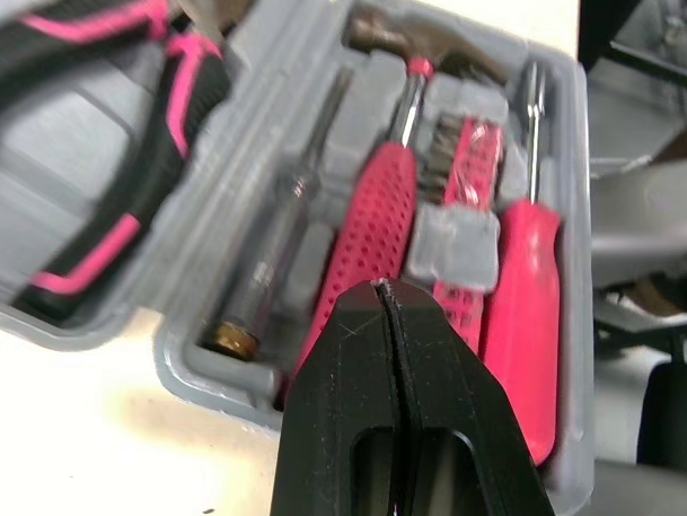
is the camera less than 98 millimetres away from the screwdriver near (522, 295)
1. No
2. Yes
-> 1
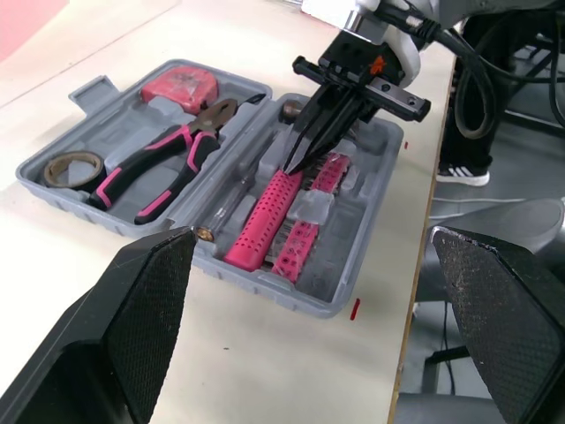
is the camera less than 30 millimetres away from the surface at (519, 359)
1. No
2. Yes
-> 1
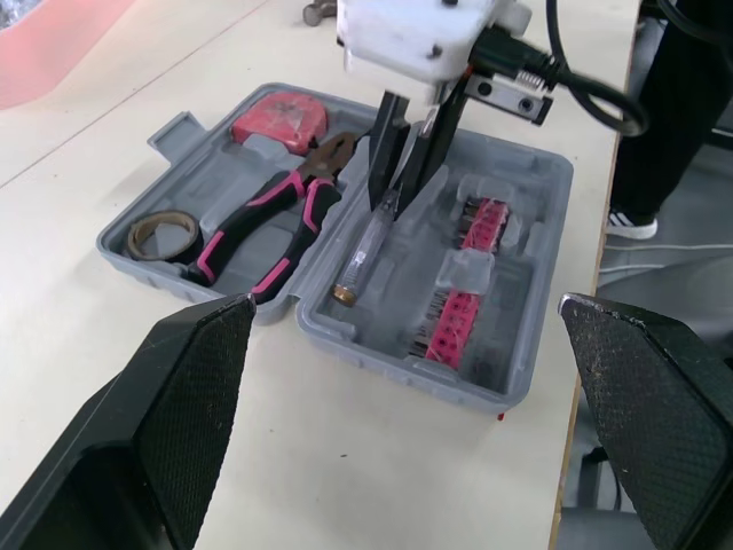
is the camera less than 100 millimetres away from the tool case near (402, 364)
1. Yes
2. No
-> 2
